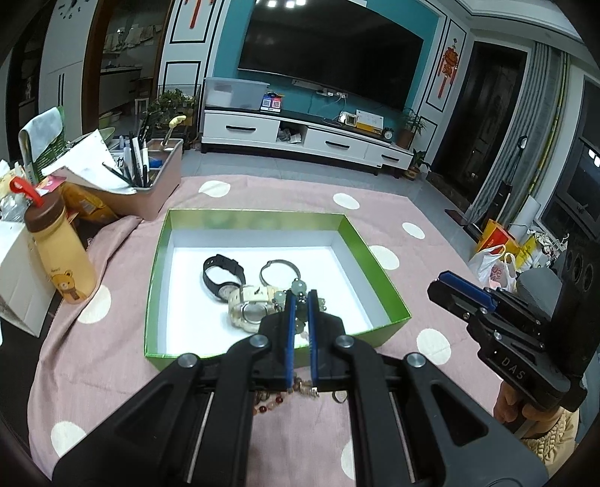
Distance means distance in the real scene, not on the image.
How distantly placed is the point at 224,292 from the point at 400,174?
2.591m

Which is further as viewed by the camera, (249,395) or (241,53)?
(241,53)

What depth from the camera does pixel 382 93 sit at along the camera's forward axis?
6.061 ft

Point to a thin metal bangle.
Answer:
(279, 271)

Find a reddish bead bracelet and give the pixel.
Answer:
(272,402)

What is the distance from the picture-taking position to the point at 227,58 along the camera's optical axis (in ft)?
4.716

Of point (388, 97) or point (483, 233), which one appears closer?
point (483, 233)

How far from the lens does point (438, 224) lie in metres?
1.736

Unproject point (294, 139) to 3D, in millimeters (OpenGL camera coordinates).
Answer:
(-45, 844, -1852)

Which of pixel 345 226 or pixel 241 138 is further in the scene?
pixel 241 138

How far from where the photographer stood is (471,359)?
0.891 ft

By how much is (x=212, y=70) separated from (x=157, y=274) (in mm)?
2002

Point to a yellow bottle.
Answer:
(62, 254)

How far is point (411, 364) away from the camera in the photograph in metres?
0.063

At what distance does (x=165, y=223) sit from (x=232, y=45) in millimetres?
1976

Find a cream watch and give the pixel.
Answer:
[249, 305]

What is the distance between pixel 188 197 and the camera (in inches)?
16.93

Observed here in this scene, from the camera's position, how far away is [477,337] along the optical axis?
4.11 inches

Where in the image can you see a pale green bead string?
(300, 288)

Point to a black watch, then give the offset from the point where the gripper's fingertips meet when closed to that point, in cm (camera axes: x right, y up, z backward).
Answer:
[221,275], offset (-11.0, -1.8, -17.7)

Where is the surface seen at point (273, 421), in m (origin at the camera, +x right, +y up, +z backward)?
(-0.026, -0.186, -0.178)

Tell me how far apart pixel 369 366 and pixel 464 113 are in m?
3.359

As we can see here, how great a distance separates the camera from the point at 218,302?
0.273m
